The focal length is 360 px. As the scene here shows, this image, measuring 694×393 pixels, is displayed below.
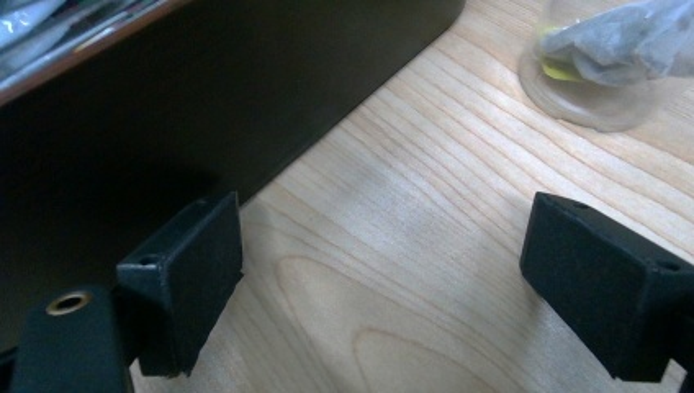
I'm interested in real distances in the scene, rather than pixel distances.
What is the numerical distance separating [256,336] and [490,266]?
0.067 metres

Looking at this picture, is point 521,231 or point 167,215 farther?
point 521,231

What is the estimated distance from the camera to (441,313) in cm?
9.5

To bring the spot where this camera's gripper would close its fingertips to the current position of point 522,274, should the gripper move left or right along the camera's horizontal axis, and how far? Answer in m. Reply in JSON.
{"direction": "right", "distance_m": 0.039}

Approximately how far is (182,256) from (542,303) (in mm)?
90

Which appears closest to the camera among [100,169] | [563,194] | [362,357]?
[100,169]

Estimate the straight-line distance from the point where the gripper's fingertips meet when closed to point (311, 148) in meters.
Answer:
0.032

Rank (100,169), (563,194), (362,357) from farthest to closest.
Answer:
1. (563,194)
2. (362,357)
3. (100,169)

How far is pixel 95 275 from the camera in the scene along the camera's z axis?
0.242 ft

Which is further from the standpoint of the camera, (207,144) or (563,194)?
(563,194)

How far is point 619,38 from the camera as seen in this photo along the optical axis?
0.345 ft

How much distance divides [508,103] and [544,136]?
0.69 inches

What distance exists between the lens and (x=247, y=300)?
0.097 m

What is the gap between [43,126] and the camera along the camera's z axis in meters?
0.052

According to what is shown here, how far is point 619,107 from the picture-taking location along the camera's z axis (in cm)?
12.4

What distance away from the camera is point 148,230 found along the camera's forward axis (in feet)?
0.255

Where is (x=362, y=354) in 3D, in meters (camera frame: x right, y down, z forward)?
(0.004, 0.040, 0.091)

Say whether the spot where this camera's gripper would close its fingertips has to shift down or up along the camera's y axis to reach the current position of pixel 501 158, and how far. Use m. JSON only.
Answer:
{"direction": "up", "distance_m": 0.019}

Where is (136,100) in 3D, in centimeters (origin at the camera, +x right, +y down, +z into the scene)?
(-3.6, -1.6, 6.1)

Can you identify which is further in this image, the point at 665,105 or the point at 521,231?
the point at 665,105

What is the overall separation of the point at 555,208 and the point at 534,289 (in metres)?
0.025

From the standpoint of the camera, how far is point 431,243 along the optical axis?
104 millimetres

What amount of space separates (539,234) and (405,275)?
1.42 inches

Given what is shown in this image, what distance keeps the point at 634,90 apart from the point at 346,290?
4.93 inches

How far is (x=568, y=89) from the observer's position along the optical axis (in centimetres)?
12.7

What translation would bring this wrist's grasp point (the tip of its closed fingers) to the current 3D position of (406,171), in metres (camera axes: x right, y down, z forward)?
(0.011, -0.015, 0.003)

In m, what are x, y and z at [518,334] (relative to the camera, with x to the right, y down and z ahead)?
(0.045, 0.036, 0.092)
